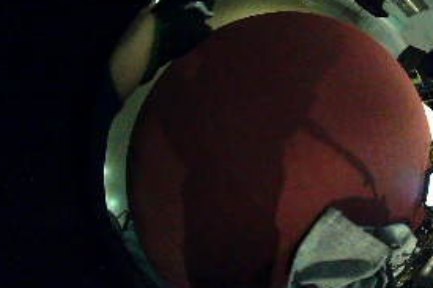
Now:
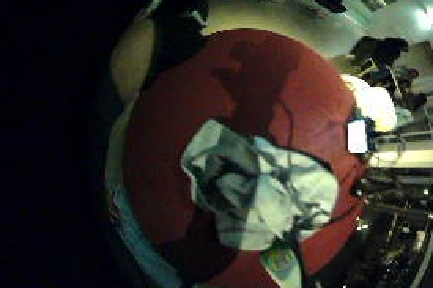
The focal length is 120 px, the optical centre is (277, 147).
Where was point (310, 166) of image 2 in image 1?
[404, 235]
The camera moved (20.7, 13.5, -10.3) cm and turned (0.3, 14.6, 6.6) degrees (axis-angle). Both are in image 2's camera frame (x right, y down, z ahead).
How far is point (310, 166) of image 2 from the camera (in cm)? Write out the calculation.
Same point in image 1: (404, 235)
Lens distortion: too large to triangulate
Depth by eye ≈ 32.0 cm
